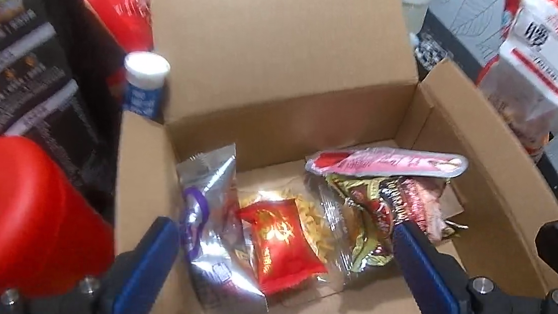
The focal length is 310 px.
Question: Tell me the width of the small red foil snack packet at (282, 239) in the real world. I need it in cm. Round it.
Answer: Around 4 cm, I'd say.

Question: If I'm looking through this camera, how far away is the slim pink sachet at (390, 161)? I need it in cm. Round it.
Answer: It's 23 cm away.

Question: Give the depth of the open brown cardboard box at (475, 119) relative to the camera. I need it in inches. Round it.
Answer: I'd say 9 in.

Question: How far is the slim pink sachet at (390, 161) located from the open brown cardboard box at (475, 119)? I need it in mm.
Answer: They're about 84 mm apart.

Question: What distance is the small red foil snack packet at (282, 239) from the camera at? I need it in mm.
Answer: 200 mm from the camera.

